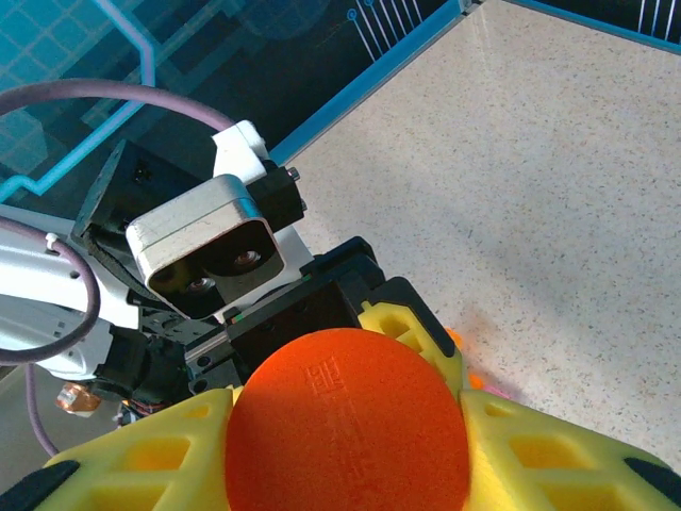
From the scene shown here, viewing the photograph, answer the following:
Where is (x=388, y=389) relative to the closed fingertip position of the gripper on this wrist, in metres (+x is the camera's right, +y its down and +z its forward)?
(0.008, -0.009, -0.011)

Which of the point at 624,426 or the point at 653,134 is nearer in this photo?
the point at 624,426

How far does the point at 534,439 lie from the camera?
0.229 feet

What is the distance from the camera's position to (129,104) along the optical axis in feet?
2.062

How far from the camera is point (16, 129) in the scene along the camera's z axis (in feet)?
1.915

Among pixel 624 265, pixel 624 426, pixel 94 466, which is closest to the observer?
pixel 94 466

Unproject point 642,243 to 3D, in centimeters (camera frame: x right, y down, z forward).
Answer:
(29.2, -1.6, 40.1)

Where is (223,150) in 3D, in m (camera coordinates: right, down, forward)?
(-0.045, -0.041, 0.157)

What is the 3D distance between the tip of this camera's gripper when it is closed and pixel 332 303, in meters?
0.095

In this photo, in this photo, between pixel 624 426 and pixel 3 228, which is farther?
pixel 624 426

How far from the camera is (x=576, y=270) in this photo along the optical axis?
0.417 metres

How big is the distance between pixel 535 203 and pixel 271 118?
0.480m

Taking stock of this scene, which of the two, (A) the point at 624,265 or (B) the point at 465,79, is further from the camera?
(B) the point at 465,79

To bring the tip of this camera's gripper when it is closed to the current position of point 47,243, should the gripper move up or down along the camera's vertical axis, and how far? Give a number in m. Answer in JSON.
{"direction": "up", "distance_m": 0.046}

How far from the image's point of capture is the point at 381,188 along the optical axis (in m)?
0.594

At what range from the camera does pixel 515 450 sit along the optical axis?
0.066 metres

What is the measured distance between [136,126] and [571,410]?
690 millimetres

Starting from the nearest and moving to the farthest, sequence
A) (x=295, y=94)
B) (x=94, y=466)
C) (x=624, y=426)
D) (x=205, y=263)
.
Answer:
1. (x=94, y=466)
2. (x=205, y=263)
3. (x=624, y=426)
4. (x=295, y=94)

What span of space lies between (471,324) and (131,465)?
1.347 ft

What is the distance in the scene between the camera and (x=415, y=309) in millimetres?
162

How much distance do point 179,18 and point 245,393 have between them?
66.0cm

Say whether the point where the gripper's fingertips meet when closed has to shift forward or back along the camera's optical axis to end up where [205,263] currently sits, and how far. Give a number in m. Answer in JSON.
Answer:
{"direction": "forward", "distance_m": 0.040}

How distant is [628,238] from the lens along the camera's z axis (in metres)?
0.409

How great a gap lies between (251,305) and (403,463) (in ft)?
0.422

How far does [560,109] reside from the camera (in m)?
0.518

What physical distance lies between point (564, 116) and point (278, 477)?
565mm

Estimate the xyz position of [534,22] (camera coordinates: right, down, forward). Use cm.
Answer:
(28.6, -35.2, 61.3)
